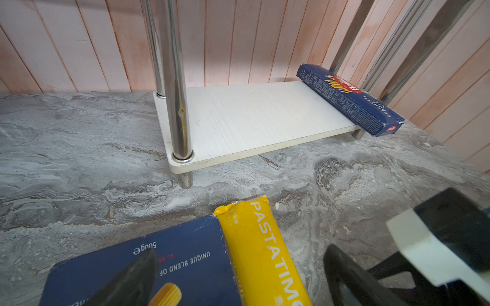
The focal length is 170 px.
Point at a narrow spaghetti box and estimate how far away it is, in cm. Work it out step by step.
Position in the image: (350, 100)
Endpoints: (299, 67), (395, 132)
Span in pixels = sqrt((395 - 299)^2 + (132 - 67)^2) = 116 px
Actual span ≈ 27.4 cm
Depth = focal length * actual span / span in pixels = 170 * 27.4 / 116 = 40.2 cm
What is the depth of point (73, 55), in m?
0.389
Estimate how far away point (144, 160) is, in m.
0.307
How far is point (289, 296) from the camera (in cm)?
18.6
